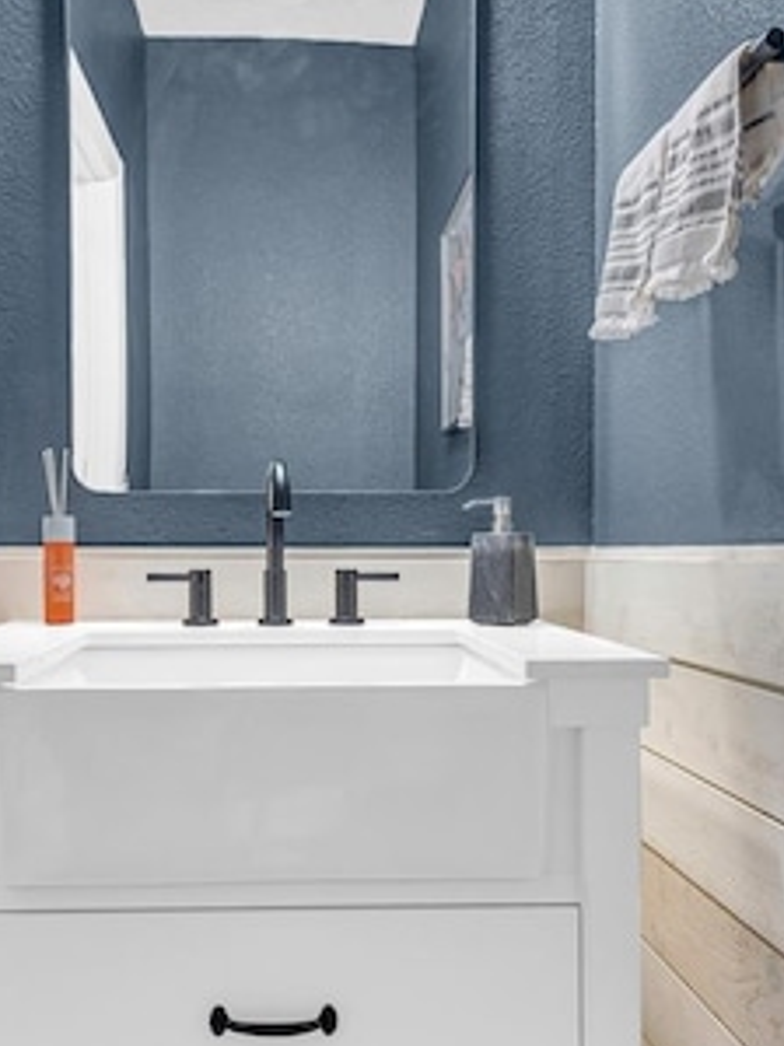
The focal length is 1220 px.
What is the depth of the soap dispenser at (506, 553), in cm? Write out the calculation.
Opposite edges: (499, 495), (504, 626)
True size ≈ 17.1 cm
Size in the image = √((504 - 499)² + (626 - 495)²) = 131 px
Depth = focal length × true size / size in the image = 1220 × 17.1 / 131 = 159.3 cm
